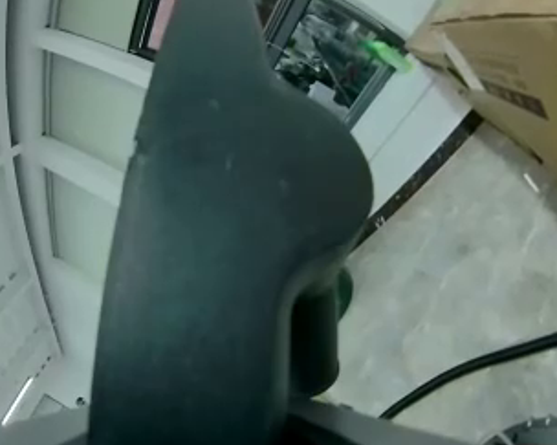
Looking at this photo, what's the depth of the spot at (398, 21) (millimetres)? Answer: 1062 millimetres.
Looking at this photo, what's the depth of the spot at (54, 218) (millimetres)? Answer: 2337 millimetres.
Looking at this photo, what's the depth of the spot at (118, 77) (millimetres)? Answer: 1490 millimetres.
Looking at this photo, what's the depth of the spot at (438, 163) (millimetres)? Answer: 1405 millimetres.
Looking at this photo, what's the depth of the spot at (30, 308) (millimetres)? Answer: 3045 millimetres.
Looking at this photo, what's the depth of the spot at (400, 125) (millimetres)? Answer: 1344 millimetres.
